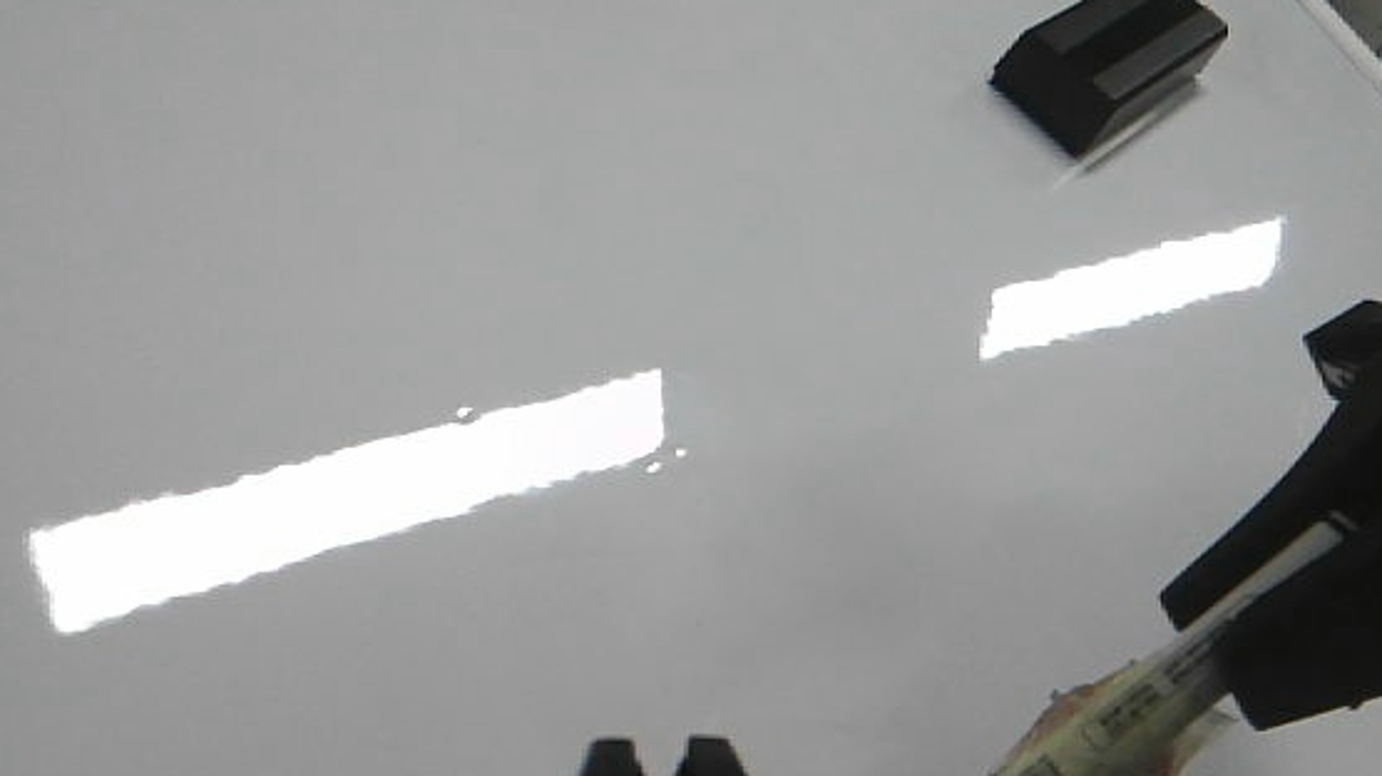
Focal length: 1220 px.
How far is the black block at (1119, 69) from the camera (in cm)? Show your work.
Actual span ≈ 5.2 cm
Endpoints: (1070, 7), (1149, 107)
Apparent span = √((1149 - 1070)² + (107 - 7)²) = 127 px
Depth = focal length · actual span / apparent span = 1220 · 5.2 / 127 = 50.0 cm
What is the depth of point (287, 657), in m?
0.279
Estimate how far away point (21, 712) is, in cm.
25.4
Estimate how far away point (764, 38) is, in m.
0.470
